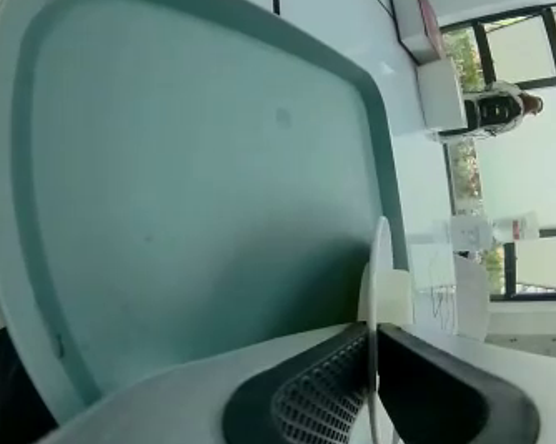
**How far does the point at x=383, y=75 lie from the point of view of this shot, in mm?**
247 millimetres.

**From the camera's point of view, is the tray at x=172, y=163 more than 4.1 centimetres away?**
yes

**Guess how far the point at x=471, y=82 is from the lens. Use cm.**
About 197.7 centimetres from the camera.

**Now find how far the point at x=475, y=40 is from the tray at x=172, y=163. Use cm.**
They're about 342.1 centimetres apart.

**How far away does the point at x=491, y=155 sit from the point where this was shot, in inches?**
About 79.8 inches from the camera.

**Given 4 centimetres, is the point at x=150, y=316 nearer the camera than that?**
no

